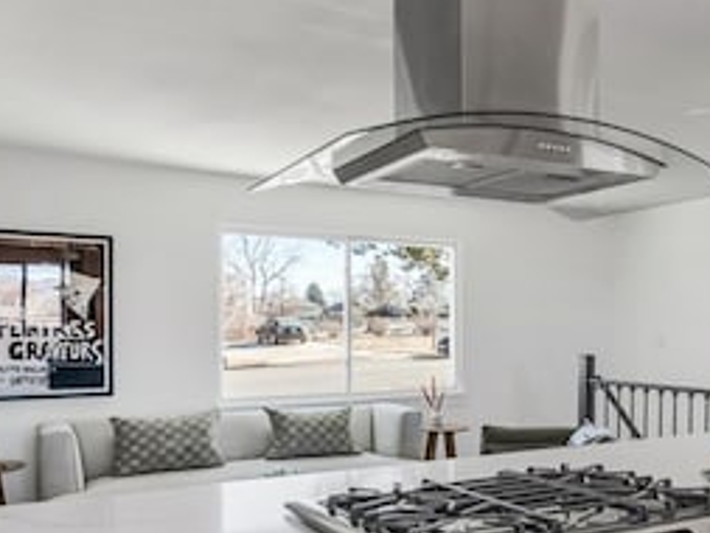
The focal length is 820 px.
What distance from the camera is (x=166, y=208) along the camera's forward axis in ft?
19.1

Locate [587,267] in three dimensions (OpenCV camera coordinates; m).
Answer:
(2.13, 0.02, 7.22)

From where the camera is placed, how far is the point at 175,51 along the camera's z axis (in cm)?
354

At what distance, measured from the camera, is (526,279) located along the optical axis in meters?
6.95

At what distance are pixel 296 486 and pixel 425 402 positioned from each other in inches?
175

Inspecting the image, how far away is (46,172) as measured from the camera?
5.53 m

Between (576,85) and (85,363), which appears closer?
(576,85)

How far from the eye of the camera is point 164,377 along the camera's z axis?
18.7 feet

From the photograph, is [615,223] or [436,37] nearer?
[436,37]

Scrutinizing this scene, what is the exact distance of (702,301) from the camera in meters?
6.20

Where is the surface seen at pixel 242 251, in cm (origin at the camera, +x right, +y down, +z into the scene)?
(-76, -9, 609)

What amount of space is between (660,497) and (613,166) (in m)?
0.75

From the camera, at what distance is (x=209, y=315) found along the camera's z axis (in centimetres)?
585

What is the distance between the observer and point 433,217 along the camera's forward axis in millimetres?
6606

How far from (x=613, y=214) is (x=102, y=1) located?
17.0 feet

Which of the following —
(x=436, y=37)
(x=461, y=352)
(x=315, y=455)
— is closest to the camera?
(x=436, y=37)

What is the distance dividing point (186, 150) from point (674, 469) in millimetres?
3833

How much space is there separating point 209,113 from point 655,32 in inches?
91.5

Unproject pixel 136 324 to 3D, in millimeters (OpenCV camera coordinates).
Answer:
(-1398, 402, 5653)

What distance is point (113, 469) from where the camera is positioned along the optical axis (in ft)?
16.9

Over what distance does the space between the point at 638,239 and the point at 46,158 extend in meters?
4.61

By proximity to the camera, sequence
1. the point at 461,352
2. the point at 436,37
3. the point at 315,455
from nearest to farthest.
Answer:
the point at 436,37 → the point at 315,455 → the point at 461,352

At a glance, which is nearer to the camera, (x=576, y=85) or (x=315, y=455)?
(x=576, y=85)
